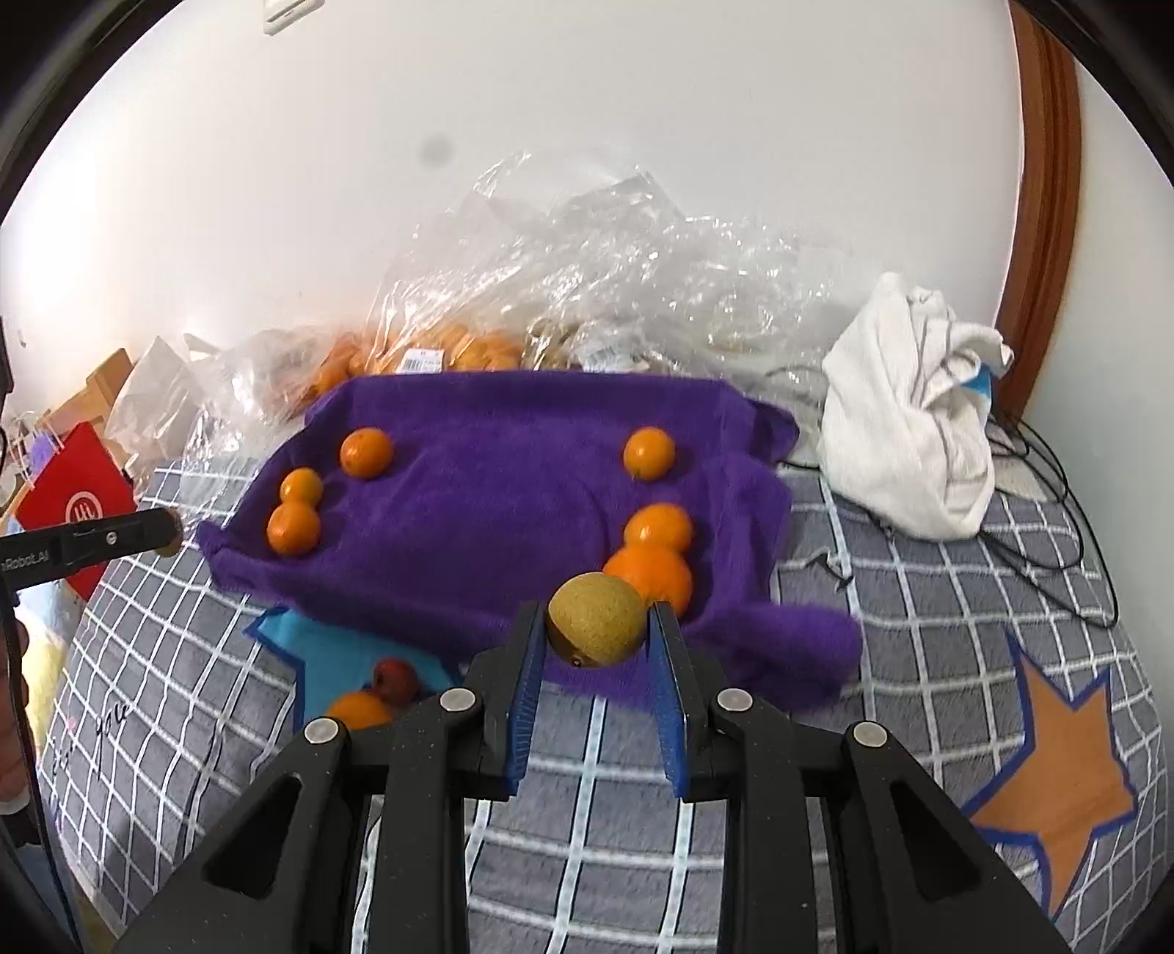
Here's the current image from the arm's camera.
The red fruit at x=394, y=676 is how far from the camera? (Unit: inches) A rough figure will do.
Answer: Looks like 7 inches.
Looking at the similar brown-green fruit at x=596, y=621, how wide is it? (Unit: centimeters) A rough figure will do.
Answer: Probably around 2 centimeters.
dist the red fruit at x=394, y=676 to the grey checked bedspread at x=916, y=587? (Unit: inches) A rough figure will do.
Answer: That's roughly 11 inches.
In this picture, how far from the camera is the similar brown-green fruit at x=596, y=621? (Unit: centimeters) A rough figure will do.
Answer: 11 centimeters from the camera.
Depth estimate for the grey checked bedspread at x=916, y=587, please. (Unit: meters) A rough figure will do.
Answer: 0.21 meters or so.
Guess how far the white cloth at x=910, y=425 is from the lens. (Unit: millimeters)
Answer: Close to 209 millimeters.
